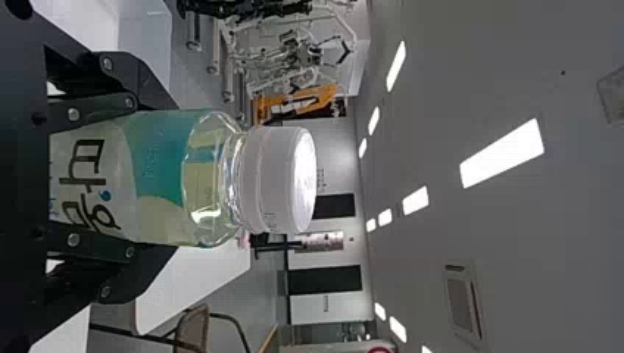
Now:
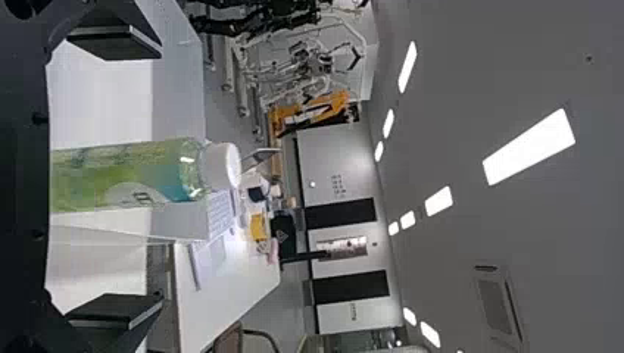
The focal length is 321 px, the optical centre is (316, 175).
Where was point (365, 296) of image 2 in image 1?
[339, 289]
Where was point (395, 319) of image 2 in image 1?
[366, 313]
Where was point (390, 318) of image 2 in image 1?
[361, 312]
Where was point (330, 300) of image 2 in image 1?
[304, 292]
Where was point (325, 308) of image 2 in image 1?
[299, 299]
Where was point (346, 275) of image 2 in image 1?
[321, 268]
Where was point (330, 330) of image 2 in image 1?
[301, 321]
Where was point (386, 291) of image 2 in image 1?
[359, 286]
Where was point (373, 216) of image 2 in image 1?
[351, 212]
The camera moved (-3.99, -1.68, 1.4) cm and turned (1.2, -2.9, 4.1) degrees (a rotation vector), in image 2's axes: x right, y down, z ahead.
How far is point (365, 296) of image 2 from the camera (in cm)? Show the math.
Match in image 1: (339, 289)
Lens distortion: small
Corrected for the turn = (339, 289) rotated by (-1.2, 2.9, -4.1) degrees = (364, 295)
Parallax in x = 364 - 365 = -1 px, too small to triangulate
Depth by eye ≈ 718.4 cm
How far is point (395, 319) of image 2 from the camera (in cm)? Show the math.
Match in image 1: (366, 313)
Lens distortion: small
Corrected for the turn = (366, 313) rotated by (-1.2, 2.9, -4.1) degrees = (394, 318)
Parallax in x = 394 - 395 = -1 px, too small to triangulate
Depth by eye ≈ 708.1 cm
